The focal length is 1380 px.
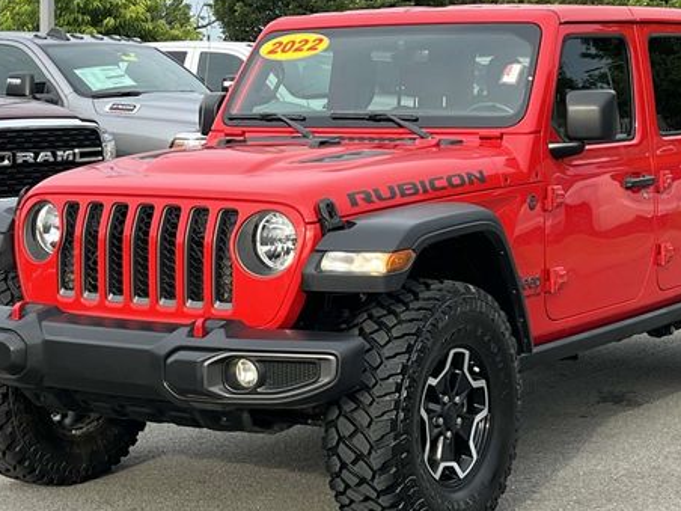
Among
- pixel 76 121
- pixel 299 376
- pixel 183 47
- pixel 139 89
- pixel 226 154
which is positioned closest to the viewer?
pixel 299 376

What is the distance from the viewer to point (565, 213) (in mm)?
5459

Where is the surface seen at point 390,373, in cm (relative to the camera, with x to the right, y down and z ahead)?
(16, 37, 438)

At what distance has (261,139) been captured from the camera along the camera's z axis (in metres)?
5.84

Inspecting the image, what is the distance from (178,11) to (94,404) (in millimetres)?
58761

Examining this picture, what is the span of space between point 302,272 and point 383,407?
0.50m

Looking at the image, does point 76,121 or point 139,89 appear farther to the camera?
point 139,89

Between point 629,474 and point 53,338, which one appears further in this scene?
point 629,474

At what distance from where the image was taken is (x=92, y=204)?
15.6ft

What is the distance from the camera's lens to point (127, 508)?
5175 mm

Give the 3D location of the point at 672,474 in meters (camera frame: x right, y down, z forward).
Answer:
(1.33, 0.88, 5.53)

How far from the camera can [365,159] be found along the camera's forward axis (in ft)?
16.4

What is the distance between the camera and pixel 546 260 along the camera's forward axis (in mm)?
5369

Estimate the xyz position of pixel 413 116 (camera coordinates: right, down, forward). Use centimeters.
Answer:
(30, -56, 561)

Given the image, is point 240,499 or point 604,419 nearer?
point 240,499

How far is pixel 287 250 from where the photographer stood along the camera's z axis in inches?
175

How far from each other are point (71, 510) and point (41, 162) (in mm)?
3952

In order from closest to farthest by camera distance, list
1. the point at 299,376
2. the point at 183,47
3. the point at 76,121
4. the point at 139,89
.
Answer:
the point at 299,376, the point at 76,121, the point at 139,89, the point at 183,47

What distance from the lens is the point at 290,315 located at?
442cm

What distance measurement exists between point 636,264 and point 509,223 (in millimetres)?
1042

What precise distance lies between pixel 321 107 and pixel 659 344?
11.2ft

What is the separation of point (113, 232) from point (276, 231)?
0.60 metres

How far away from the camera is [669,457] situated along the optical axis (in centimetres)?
579
